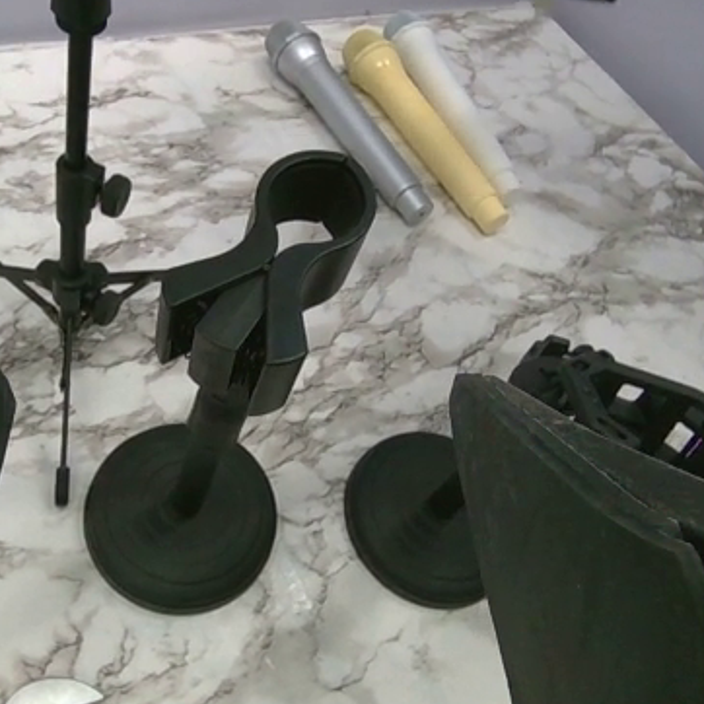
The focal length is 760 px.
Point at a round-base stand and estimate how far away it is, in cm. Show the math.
Location: (407, 518)
Opposite edges: (390, 439), (425, 604)
Size in pixels = √((425 − 390)² + (604 − 439)²) = 169 px
True size ≈ 10.1 cm
Depth = focal length × true size / size in pixels = 760 × 10.1 / 169 = 45.4 cm
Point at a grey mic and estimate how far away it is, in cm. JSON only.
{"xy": [294, 47], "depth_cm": 68.0}
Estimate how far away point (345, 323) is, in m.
0.552
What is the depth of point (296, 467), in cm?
47.4
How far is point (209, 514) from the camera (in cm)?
42.6
